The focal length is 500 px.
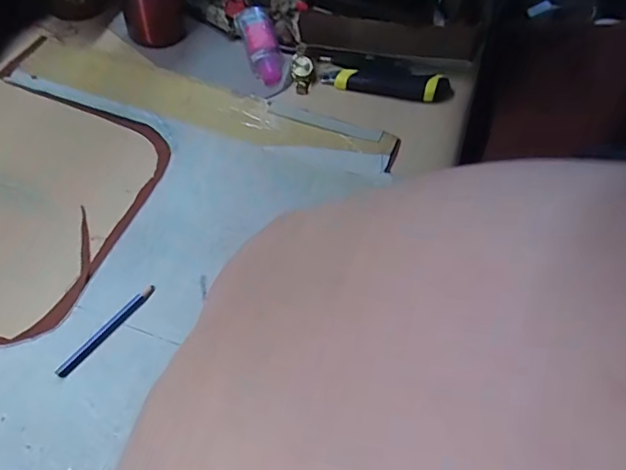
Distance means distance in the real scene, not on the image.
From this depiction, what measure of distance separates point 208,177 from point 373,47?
274mm

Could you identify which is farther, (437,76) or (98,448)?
(437,76)

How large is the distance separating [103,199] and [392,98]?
13.94 inches

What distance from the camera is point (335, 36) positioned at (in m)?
0.617

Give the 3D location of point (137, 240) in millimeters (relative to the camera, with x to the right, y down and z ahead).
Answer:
(-168, 6, 475)

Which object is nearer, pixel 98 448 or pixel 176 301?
pixel 98 448

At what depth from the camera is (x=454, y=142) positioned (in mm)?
694

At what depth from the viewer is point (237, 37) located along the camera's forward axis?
0.642 meters

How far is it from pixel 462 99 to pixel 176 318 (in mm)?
445

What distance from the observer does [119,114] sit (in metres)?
0.561

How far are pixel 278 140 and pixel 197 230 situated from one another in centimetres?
15.9

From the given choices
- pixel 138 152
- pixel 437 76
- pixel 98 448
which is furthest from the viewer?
pixel 437 76

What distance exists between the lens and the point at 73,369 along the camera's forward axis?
0.403 metres

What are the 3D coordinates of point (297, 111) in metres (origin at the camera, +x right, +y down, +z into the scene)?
(-0.018, -0.144, 0.580)

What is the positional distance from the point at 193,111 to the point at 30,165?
18.4 cm

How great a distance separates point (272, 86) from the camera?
2.003 ft

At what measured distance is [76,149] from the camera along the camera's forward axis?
0.530 metres

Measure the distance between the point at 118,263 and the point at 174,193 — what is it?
0.091m

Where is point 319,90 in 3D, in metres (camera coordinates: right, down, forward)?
(0.008, -0.177, 0.612)

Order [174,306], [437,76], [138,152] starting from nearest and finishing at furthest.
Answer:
1. [174,306]
2. [138,152]
3. [437,76]

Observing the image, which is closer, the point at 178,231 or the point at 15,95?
the point at 178,231

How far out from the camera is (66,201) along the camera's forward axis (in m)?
0.499

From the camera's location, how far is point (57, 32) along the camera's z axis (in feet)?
2.081
